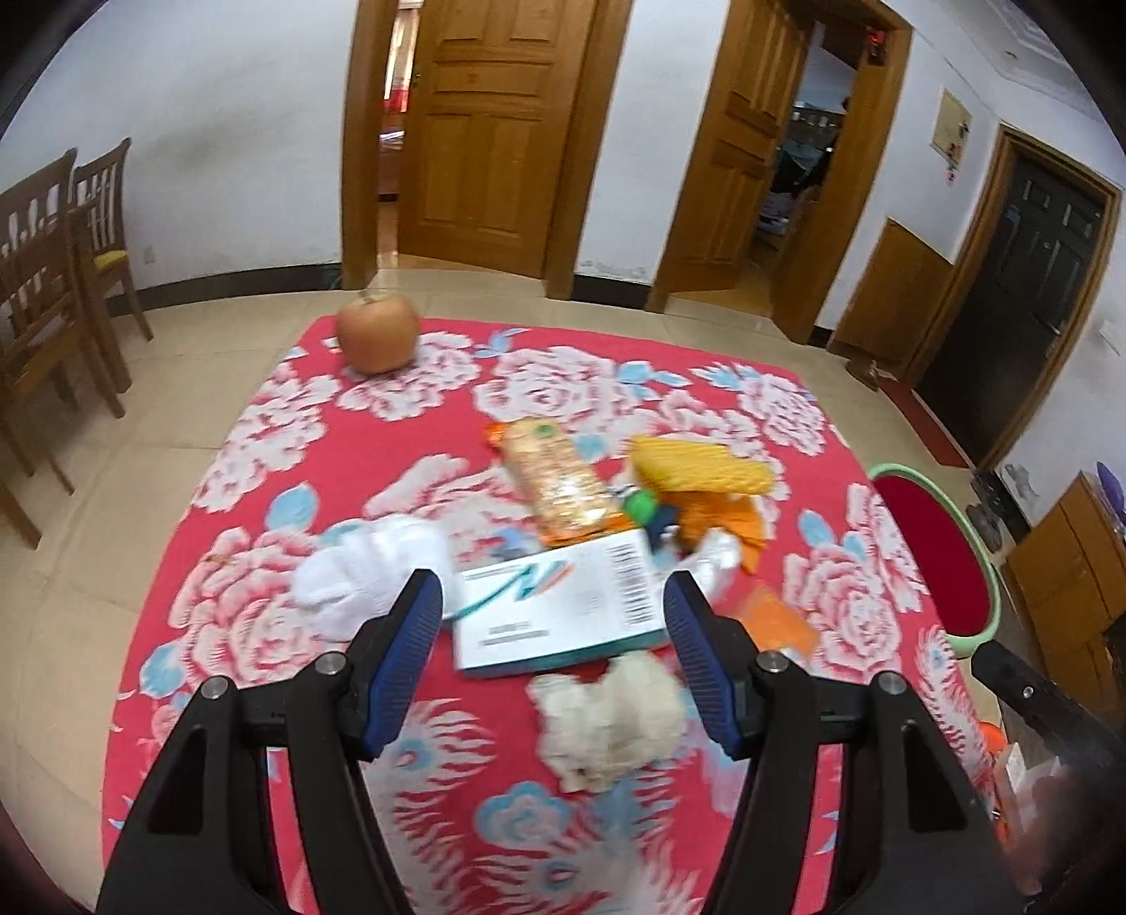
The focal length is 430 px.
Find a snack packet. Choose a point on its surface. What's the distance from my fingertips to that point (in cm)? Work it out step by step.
Where the fingertips would meet: at (557, 578), depth ≈ 13.1 cm
Snack packet: at (557, 479), depth ≈ 24.7 cm
Forward = object depth − fingertip depth = 24.7 − 13.1 = 11.6 cm
Right of the fingertips ≈ 0.0 cm
Down from the fingertips ≈ -2.7 cm
Total distance = √(forward² + right² + down²) = √(11.6² + 0.0² + (-2.7)²) = 11.9 cm
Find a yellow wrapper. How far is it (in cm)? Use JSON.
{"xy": [697, 472], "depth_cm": 23.4}
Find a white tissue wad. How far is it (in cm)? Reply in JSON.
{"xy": [374, 571], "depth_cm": 16.5}
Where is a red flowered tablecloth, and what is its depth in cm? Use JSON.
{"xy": [296, 451], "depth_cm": 25.3}
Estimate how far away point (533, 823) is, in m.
0.13
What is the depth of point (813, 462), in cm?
34.3
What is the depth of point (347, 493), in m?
0.24
